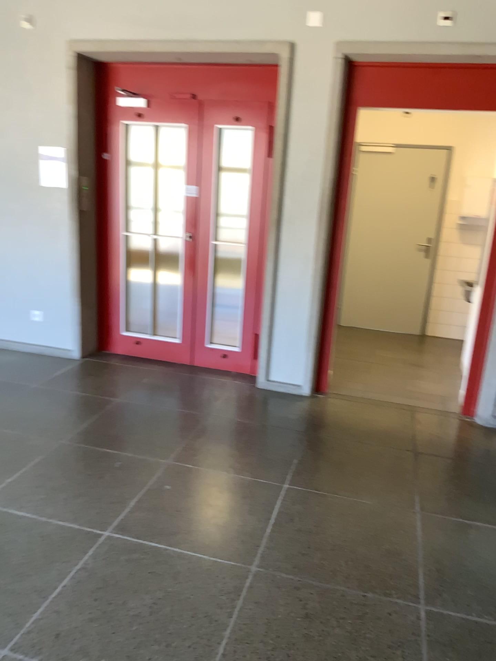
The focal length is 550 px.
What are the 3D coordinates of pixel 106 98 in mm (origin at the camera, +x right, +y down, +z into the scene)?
(-1120, -1789, 4395)

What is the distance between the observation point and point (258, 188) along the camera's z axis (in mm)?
4254

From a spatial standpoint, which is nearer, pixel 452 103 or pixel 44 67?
pixel 452 103

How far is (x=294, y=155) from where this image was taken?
12.7 ft

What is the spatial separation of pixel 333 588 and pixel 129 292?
322cm

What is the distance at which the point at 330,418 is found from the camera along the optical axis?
383 centimetres

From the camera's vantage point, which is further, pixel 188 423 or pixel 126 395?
pixel 126 395

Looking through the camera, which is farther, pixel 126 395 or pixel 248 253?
pixel 248 253

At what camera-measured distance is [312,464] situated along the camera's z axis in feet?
10.4

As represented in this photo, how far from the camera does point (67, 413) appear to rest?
11.9ft

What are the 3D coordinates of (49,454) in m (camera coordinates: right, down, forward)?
(-1.10, 0.73, 3.09)

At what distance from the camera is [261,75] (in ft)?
13.2

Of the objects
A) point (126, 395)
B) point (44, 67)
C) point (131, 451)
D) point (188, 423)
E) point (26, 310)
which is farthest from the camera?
point (26, 310)

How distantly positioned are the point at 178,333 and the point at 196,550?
2565 mm

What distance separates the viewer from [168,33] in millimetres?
3939

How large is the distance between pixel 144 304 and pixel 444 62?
291 cm

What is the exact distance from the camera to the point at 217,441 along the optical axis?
338cm

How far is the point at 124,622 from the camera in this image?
1.97 m

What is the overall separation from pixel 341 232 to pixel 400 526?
2.17 m

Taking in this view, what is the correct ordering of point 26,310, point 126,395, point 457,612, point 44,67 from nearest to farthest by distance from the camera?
1. point 457,612
2. point 126,395
3. point 44,67
4. point 26,310

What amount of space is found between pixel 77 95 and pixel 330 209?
2.14 m

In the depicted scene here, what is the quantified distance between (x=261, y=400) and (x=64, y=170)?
239 centimetres

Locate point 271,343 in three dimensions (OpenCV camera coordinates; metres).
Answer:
(0.19, 0.16, 4.25)
